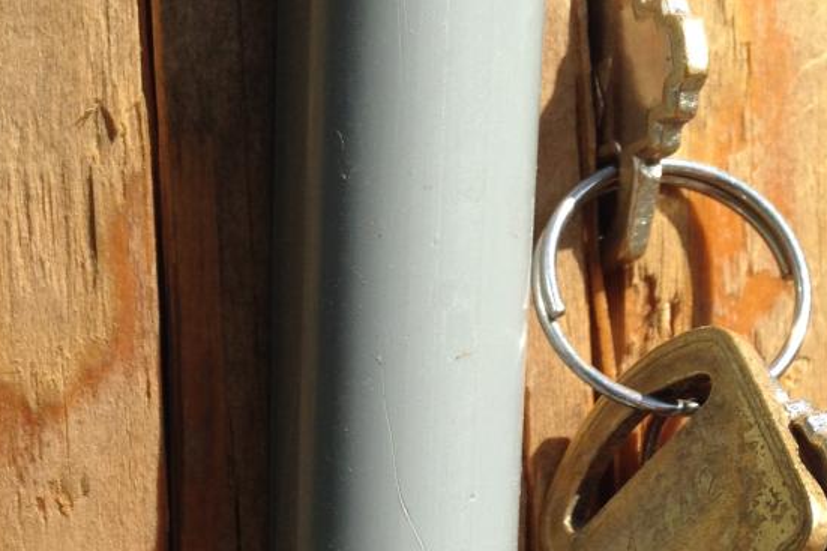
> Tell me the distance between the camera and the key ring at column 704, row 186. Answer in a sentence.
That's 20.1 cm.
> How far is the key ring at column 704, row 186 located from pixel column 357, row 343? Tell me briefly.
Straight line: 3.9 cm.
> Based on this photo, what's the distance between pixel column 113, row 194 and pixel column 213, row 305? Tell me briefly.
Around 1.4 cm, point to point.
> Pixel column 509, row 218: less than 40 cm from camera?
yes
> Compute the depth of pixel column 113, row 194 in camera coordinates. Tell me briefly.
Depth: 19.8 cm.
